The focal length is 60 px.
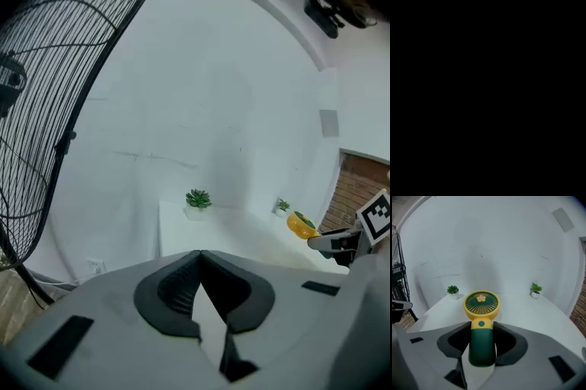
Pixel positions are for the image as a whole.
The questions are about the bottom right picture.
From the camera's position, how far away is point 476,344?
0.070m

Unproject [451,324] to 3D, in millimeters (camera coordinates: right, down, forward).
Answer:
(-136, 115, 172)

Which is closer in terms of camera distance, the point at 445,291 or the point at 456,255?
the point at 456,255

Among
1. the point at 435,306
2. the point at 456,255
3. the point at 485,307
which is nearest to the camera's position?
the point at 485,307

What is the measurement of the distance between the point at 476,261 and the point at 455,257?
15.1 centimetres

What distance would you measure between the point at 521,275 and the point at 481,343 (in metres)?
0.424

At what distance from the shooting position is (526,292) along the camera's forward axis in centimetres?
41.3

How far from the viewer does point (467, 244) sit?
29.0 cm

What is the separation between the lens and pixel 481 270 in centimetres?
35.7

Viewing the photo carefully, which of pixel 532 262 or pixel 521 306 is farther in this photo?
pixel 532 262

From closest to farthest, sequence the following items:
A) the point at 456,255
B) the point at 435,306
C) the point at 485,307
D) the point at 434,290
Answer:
the point at 485,307, the point at 435,306, the point at 456,255, the point at 434,290

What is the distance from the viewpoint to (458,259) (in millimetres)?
323

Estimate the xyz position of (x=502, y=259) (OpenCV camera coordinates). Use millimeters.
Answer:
(86, -206, 330)

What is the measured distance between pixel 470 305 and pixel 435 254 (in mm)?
530

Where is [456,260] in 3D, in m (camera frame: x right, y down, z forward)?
(-0.209, -0.216, 0.327)

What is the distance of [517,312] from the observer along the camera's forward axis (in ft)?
0.839

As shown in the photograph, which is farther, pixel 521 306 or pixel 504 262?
pixel 504 262

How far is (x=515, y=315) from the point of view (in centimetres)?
23.7

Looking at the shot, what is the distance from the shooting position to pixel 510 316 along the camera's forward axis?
0.230 meters

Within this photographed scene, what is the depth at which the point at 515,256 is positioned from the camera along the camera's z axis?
321mm

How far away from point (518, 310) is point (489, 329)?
0.738ft

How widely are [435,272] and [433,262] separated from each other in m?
0.088

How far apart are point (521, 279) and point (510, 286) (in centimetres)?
9.5
